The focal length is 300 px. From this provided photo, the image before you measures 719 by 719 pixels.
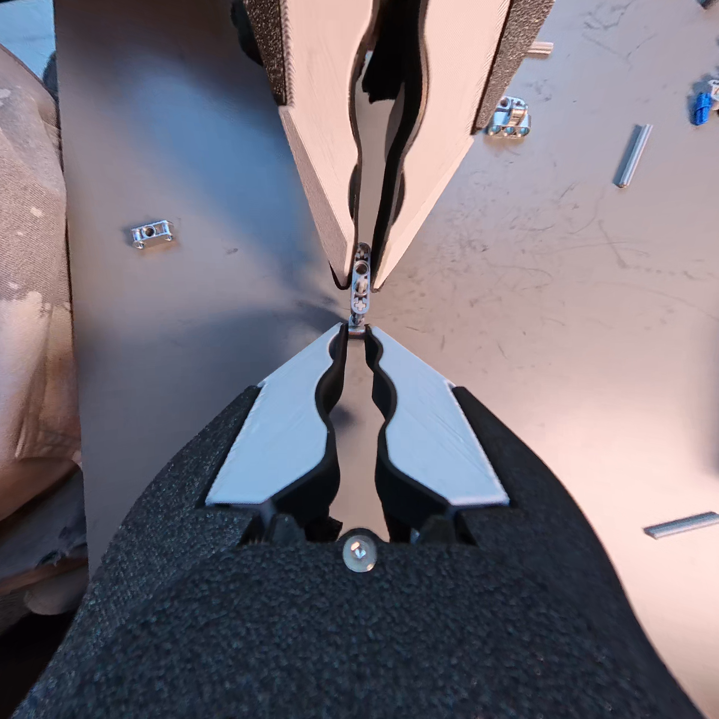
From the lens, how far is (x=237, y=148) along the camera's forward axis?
17.4 centimetres

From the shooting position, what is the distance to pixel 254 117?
175 mm

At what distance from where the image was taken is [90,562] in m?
0.16

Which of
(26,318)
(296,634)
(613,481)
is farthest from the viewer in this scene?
(613,481)

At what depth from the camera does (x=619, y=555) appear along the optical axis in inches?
6.26

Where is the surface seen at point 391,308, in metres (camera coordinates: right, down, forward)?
(0.018, -0.028, 0.168)

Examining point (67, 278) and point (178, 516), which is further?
point (67, 278)

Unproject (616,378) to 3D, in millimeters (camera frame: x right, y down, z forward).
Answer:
(141, 11, 166)

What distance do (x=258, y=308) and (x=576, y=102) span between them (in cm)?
22.1

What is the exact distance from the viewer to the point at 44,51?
0.20m

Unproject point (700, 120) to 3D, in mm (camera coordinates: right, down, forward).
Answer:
(197, -138, 174)

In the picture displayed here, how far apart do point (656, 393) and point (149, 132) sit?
0.32 metres

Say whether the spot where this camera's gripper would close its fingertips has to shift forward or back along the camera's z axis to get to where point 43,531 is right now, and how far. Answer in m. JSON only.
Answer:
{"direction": "forward", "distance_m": 0.027}

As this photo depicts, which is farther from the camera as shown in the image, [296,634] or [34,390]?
[34,390]

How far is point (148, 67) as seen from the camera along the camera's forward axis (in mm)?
176

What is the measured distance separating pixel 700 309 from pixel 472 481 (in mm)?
201

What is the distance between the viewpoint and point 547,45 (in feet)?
0.57

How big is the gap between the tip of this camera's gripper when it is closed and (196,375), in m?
0.09

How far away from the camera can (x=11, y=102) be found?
6.10 inches

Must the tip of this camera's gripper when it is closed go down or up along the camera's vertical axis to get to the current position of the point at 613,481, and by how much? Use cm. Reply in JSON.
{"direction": "down", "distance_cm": 8.0}

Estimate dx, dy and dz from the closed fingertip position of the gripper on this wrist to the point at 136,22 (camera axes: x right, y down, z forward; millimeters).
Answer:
(-132, -184, 25)

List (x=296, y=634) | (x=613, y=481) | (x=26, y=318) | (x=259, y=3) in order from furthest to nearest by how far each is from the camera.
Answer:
(x=613, y=481), (x=26, y=318), (x=259, y=3), (x=296, y=634)

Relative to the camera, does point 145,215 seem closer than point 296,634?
No

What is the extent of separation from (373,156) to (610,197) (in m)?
0.14

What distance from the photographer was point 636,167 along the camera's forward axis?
0.573 feet

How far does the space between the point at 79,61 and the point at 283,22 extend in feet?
0.63

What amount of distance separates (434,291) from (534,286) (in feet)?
0.19
